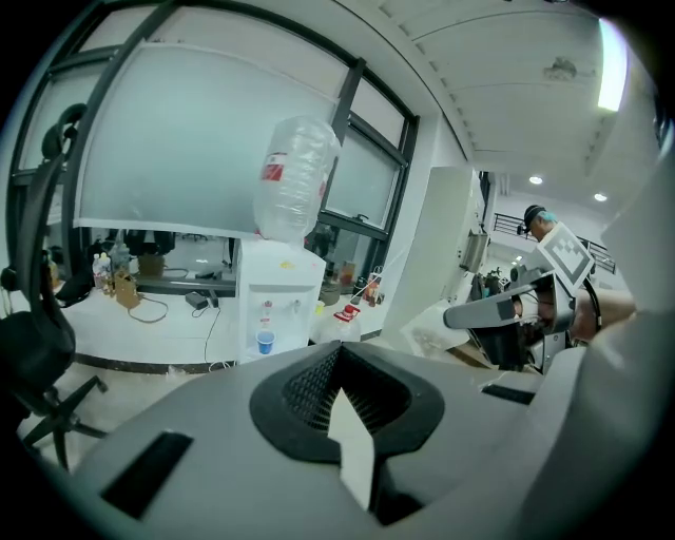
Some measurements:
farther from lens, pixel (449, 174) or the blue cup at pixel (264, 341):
Pixel (449, 174).
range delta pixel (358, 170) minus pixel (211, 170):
22.3 inches.
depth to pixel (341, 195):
49.8 inches.
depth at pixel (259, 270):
18.6 inches.
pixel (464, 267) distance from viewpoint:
54.8 inches.
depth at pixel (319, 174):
20.4 inches.
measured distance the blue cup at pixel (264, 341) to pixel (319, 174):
25.7 inches.
